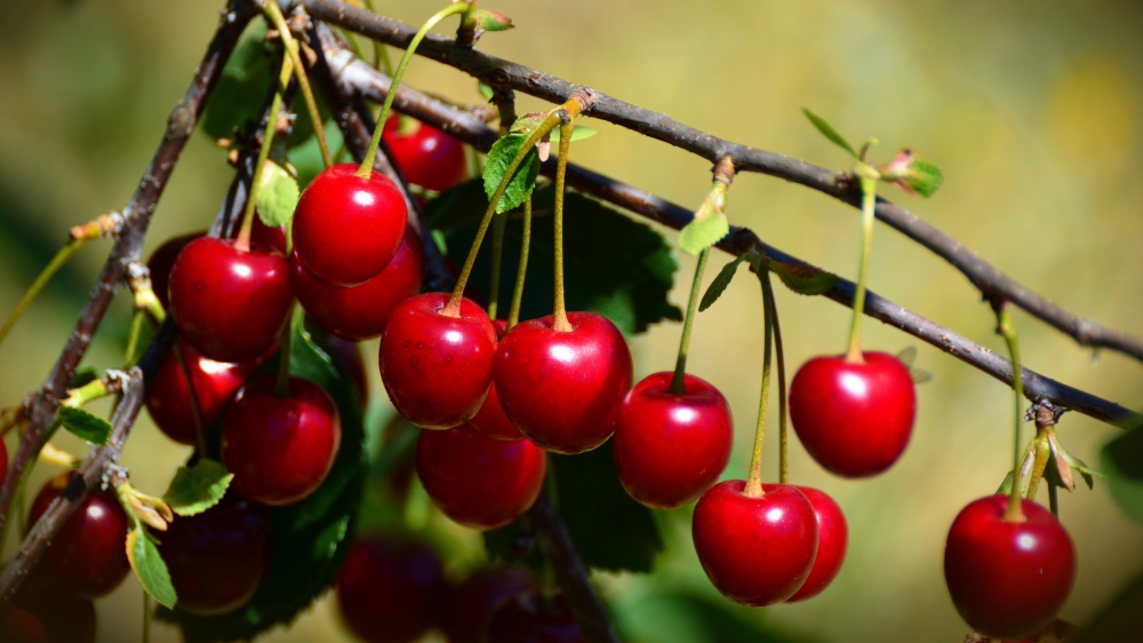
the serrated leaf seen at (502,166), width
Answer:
8 mm or so.
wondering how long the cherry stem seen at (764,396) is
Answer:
Roughly 35 mm.
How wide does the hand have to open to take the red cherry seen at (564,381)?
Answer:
I'd estimate 20 mm.
